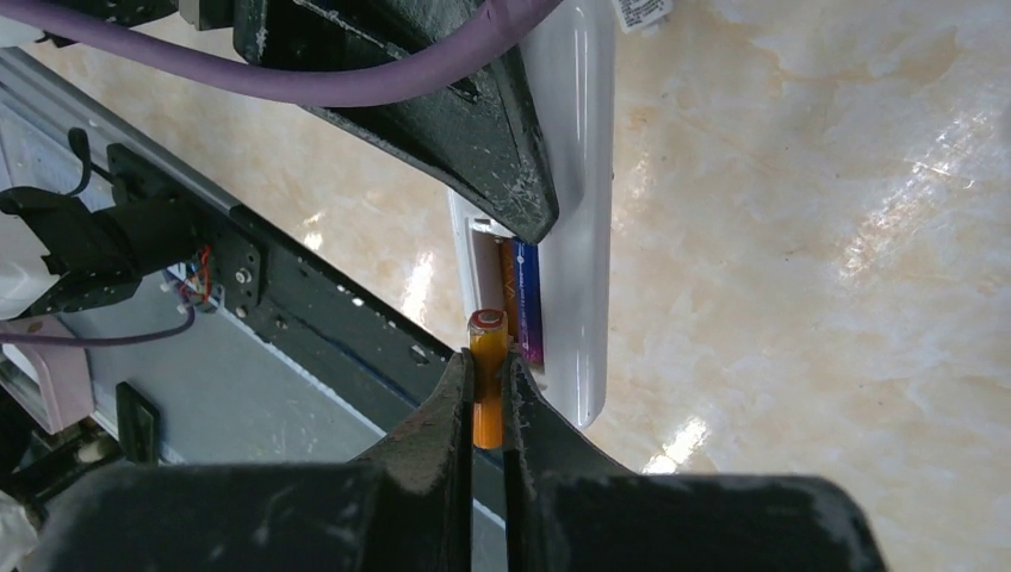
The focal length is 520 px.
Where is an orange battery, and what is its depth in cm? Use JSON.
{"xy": [485, 383], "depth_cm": 13.1}
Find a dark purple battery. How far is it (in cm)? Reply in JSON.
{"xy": [526, 304], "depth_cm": 14.9}
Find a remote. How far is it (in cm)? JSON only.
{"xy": [580, 215], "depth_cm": 13.0}
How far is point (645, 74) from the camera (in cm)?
24.5
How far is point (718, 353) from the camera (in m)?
0.289
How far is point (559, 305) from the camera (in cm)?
14.5
